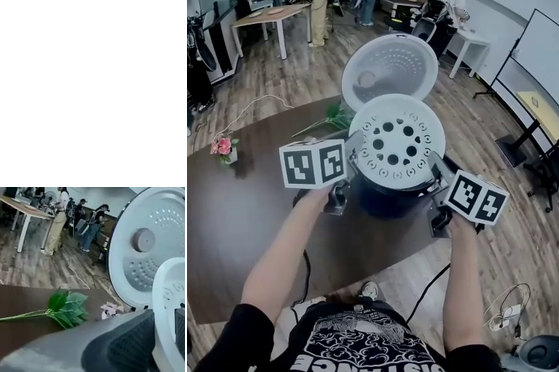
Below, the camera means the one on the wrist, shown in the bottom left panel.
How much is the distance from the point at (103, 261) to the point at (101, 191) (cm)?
302.9 centimeters.

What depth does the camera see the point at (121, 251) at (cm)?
19.0 centimeters.

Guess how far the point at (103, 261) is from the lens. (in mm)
3706 millimeters.

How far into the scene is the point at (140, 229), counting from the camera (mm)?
188 millimeters.

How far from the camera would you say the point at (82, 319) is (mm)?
483 millimeters.

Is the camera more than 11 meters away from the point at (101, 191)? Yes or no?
No.

